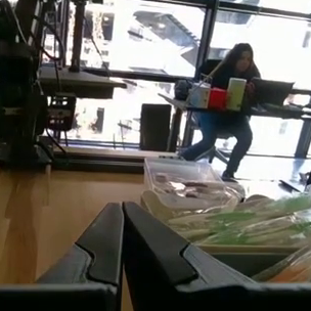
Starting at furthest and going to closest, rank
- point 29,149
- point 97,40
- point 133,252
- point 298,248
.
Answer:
point 97,40, point 29,149, point 298,248, point 133,252

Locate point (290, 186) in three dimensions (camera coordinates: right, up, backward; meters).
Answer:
(1.253, -0.297, -3.429)

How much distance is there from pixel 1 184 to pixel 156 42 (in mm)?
3228

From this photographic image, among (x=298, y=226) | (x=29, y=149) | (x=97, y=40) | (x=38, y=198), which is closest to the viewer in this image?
(x=298, y=226)

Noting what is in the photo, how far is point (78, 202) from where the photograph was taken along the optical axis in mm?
564

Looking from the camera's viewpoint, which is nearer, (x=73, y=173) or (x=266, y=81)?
(x=73, y=173)

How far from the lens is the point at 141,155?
84.1 centimetres

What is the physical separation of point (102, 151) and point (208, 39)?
3154mm

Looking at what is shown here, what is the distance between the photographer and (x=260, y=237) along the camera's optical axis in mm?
405

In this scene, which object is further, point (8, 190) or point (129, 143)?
point (129, 143)

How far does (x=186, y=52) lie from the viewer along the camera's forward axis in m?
3.645

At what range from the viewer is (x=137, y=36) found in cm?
347.4

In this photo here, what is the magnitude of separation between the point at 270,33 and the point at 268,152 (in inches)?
51.94

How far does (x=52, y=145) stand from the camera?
0.744m

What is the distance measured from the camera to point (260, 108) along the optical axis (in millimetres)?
2530

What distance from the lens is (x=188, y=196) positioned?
50.7 centimetres

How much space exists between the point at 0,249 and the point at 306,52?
165.98 inches

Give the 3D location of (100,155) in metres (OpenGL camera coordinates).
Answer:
(-0.132, 0.001, -0.787)

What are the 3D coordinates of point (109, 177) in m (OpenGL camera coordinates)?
(-0.098, -0.046, -0.699)

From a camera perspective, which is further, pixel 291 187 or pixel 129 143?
pixel 129 143

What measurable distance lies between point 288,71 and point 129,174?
370.6cm

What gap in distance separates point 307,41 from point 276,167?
1.408 metres

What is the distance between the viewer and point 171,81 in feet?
12.041
